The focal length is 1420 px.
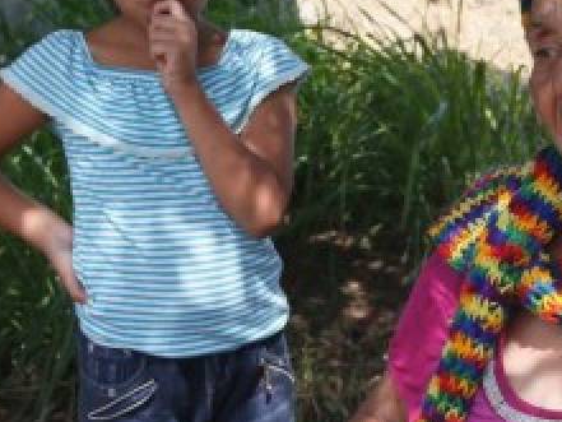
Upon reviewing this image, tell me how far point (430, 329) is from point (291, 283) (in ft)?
8.43

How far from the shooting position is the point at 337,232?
5.04 metres

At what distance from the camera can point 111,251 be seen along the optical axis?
8.43 feet

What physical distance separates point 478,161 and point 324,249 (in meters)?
0.62

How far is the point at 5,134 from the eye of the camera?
2686mm

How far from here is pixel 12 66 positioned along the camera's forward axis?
2689 millimetres

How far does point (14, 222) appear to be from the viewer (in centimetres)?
271

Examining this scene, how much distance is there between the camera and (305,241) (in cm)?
494

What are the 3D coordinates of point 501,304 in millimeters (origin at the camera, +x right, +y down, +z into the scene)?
(336, 141, 2152)

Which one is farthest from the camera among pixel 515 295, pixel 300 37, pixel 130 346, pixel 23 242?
pixel 300 37

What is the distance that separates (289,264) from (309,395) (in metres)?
0.78

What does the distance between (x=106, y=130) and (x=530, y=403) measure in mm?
927

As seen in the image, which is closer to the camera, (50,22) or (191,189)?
(191,189)

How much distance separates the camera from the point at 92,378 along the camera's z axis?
2.62 meters

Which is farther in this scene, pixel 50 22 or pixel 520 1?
pixel 50 22

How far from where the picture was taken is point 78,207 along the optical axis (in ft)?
8.67

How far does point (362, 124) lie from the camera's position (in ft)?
16.1

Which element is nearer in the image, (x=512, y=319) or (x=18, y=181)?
(x=512, y=319)

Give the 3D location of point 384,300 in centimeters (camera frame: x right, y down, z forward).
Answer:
(35, 30, 476)

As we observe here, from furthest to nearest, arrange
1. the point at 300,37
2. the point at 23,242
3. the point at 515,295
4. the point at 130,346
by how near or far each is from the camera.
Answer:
the point at 300,37, the point at 23,242, the point at 130,346, the point at 515,295

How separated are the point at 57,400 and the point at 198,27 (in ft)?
6.73

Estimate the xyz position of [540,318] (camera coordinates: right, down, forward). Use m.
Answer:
(0.39, 0.16, 2.12)

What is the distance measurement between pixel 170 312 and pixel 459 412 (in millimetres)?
631
